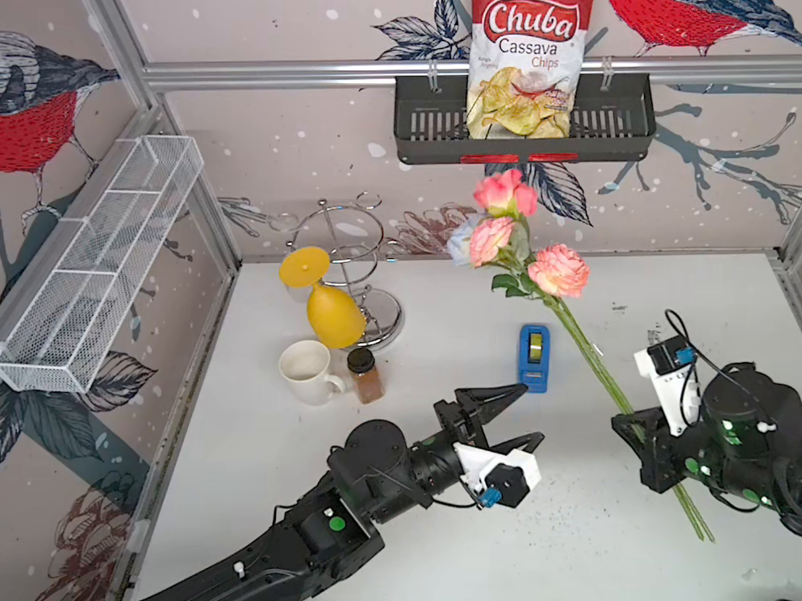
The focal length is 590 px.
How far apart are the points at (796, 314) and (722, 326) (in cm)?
17.1
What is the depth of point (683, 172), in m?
1.136
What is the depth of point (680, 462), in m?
0.574
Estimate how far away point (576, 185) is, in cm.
116.2
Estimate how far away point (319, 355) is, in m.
0.968
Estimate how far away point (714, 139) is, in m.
1.082
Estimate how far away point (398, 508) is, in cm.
59.5
